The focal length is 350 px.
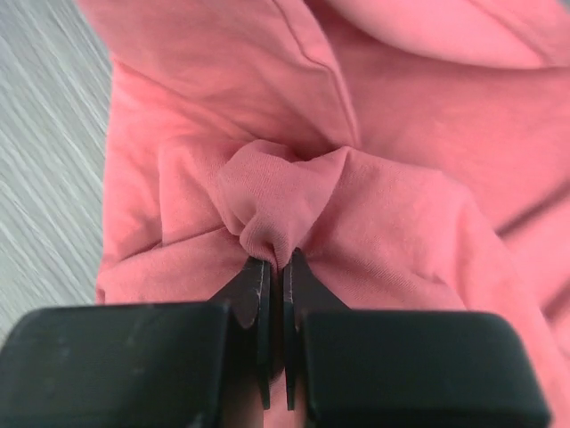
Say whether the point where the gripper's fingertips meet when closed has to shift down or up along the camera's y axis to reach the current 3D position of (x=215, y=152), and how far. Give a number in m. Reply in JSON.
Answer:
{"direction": "up", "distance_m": 0.046}

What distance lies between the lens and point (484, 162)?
19.4 cm

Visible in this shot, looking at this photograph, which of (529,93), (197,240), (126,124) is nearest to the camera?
(197,240)

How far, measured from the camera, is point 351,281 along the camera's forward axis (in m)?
0.150

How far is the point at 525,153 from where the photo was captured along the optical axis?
0.654 ft

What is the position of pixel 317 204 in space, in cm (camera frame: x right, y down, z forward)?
(1.3, -0.4, 14.3)

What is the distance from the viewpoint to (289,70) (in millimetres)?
152

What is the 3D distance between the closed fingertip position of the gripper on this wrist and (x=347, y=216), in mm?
35

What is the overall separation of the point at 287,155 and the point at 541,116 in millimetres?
156

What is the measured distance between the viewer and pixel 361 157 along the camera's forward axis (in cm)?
16.5

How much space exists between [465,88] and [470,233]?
83mm

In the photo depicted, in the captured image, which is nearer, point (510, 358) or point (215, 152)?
point (510, 358)

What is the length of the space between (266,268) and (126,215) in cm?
9.0

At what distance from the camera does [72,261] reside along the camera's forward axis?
0.582 feet

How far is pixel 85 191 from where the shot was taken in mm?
179

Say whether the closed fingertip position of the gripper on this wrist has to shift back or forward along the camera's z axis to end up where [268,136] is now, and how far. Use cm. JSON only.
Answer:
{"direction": "forward", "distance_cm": 2.5}

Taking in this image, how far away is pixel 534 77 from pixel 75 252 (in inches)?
10.82

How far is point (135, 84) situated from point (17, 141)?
0.225 ft

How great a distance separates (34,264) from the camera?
175 millimetres

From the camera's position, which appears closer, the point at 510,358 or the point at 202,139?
the point at 510,358

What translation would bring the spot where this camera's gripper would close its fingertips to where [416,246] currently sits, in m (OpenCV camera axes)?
(0.061, -0.003, 0.006)

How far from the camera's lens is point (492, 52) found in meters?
0.187

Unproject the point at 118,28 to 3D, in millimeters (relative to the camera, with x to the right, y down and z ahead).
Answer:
(-71, -78, 146)

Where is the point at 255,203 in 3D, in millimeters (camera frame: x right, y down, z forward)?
(-11, -3, 122)

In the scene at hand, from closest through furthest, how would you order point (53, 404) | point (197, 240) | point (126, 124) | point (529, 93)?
point (53, 404) < point (197, 240) < point (126, 124) < point (529, 93)

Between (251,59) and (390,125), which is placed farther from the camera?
(390,125)

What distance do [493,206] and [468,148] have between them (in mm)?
37
